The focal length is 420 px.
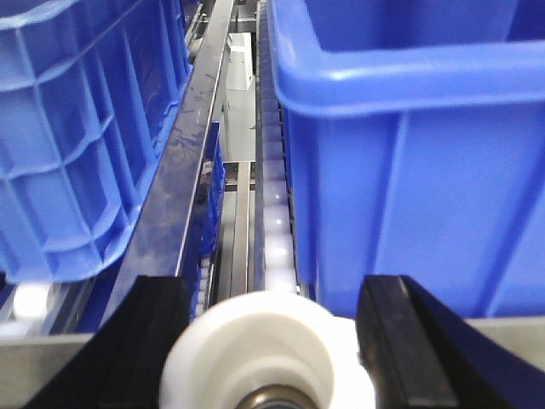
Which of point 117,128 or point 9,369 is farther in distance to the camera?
point 117,128

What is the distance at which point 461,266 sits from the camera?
22.6cm

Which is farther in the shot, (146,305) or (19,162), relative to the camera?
(19,162)

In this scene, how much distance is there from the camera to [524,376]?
0.229 ft

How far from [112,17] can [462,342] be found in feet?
1.016

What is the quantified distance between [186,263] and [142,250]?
0.101 feet

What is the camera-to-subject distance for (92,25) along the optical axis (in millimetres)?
268

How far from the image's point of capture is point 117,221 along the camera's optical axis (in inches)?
12.16

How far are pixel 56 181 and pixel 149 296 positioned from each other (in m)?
0.187

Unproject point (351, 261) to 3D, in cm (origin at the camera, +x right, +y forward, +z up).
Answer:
(4.1, 22.1, -3.7)

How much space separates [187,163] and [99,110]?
96mm

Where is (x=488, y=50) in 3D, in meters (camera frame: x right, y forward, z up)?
(0.076, 0.150, 0.049)

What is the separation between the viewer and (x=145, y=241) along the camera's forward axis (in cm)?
29.3

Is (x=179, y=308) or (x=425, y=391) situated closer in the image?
(x=425, y=391)

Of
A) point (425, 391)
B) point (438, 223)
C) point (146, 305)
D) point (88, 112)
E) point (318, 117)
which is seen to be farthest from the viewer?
point (88, 112)

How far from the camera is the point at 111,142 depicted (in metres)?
0.301

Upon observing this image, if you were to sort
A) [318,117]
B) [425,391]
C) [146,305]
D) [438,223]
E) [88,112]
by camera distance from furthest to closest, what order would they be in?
[88,112], [438,223], [318,117], [146,305], [425,391]

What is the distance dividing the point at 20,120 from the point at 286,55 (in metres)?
0.160

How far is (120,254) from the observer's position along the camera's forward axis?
1.023 feet

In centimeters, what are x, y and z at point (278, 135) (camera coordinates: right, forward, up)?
(0.7, 45.7, 5.9)

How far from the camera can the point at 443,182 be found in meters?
0.190

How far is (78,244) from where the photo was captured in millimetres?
275

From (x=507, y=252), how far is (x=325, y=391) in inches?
6.26
